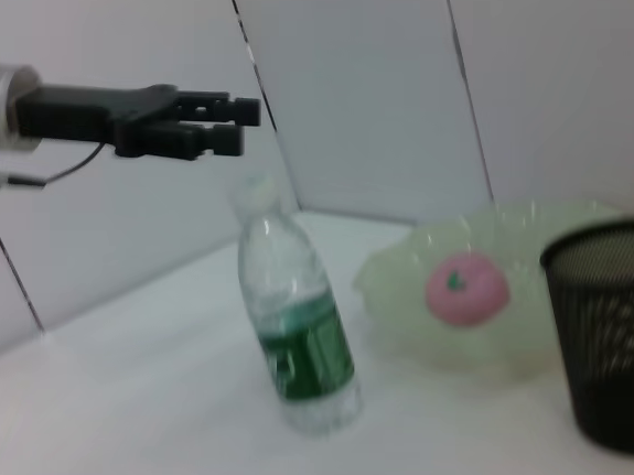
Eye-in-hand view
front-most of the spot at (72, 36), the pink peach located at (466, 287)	pink peach located at (466, 287)
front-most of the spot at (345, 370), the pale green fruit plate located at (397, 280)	spot at (345, 370)
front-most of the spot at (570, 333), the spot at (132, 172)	spot at (570, 333)
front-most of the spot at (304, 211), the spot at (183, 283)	spot at (183, 283)
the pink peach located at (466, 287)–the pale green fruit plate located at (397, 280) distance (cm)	8
